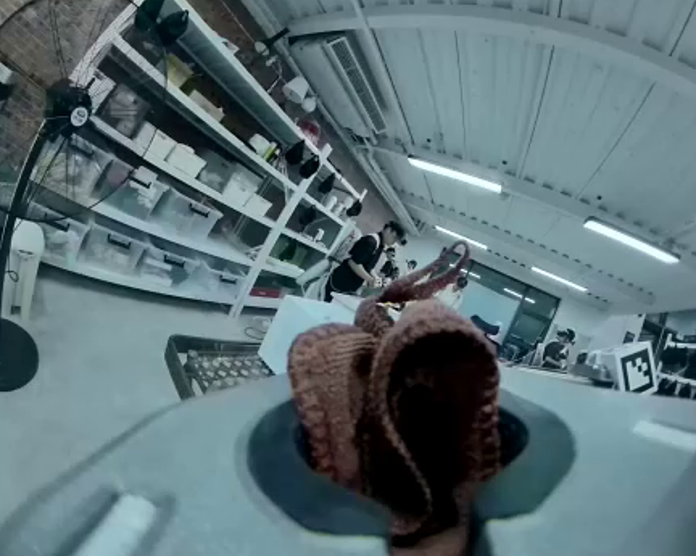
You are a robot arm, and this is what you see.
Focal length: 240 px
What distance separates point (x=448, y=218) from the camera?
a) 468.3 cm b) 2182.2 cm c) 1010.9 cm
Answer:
a
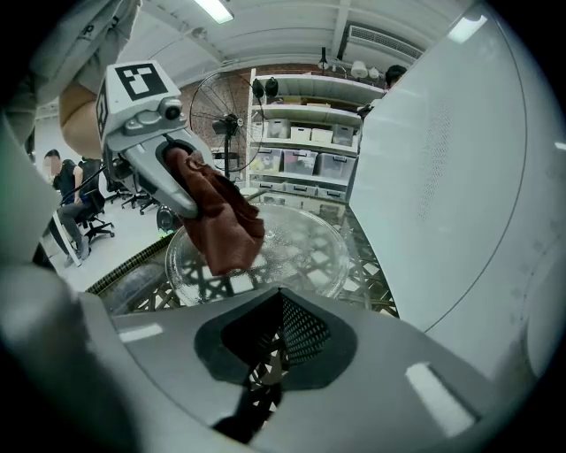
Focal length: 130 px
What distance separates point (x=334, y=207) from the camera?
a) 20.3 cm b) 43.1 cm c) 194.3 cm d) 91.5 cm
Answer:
b
